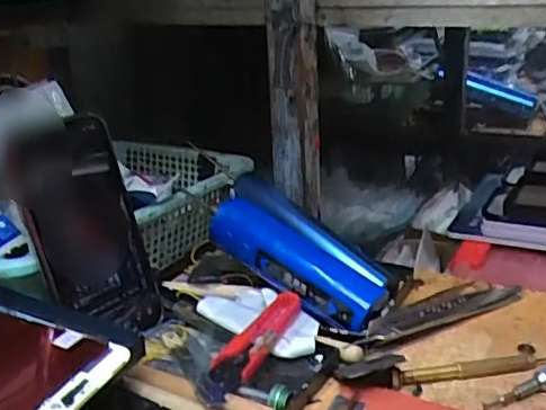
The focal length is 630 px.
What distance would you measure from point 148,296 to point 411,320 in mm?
177

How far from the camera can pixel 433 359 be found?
391mm

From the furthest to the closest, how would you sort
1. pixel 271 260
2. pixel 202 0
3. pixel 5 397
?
pixel 202 0 → pixel 271 260 → pixel 5 397

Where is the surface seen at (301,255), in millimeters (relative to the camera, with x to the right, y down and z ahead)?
(19, 34, 425)

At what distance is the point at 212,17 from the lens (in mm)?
492

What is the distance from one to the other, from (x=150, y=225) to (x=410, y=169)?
62.0 cm

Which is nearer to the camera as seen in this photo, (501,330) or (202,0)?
(501,330)

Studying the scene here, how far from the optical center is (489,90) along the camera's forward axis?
2.977 feet

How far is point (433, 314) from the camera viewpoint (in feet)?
1.395

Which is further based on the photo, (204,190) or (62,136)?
(204,190)

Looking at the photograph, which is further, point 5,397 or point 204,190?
point 204,190

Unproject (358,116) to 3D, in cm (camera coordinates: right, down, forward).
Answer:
(12.8, -13.2, 93.5)

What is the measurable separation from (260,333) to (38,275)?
0.137 metres

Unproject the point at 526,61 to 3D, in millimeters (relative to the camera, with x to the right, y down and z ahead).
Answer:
(458, -259, 1128)

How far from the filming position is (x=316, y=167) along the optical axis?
0.505 meters

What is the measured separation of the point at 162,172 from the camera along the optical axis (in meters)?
0.611

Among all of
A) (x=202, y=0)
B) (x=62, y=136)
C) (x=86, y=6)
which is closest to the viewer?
(x=62, y=136)

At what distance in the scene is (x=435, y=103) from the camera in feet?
3.130

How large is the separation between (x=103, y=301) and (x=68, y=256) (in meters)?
0.036

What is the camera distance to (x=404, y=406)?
341 millimetres

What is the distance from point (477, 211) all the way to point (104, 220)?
0.408 m

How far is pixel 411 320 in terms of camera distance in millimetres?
412

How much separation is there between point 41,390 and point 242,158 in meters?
0.288
